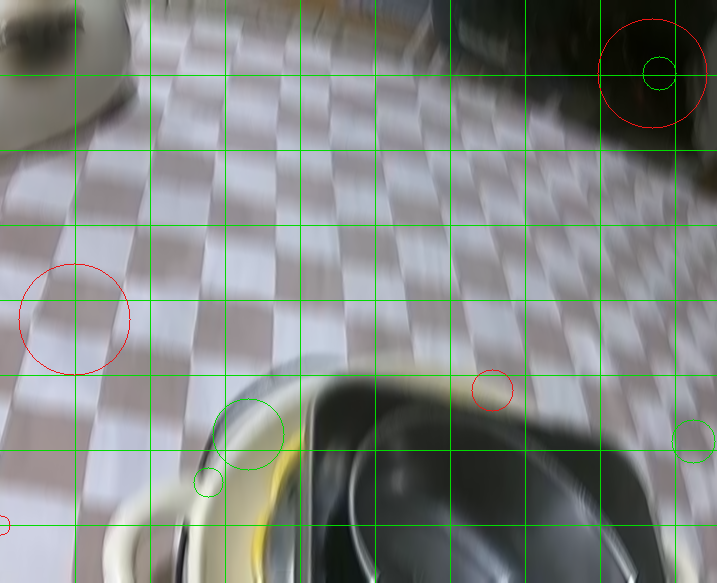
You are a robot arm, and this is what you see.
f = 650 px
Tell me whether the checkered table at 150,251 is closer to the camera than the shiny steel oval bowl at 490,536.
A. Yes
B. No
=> B
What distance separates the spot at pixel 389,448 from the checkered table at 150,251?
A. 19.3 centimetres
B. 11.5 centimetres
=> A
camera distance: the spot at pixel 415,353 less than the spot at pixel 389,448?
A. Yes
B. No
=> B
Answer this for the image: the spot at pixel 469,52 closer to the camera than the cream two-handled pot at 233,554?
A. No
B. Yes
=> A
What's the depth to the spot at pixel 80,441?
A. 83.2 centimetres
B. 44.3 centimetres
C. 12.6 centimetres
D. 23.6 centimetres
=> D
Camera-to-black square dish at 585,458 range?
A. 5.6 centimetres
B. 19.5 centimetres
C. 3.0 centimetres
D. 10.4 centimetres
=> B
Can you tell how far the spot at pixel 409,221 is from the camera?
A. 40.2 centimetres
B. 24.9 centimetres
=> A
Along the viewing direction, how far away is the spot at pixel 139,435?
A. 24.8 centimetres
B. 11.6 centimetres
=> A
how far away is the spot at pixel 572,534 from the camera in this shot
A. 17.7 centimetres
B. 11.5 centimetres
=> A
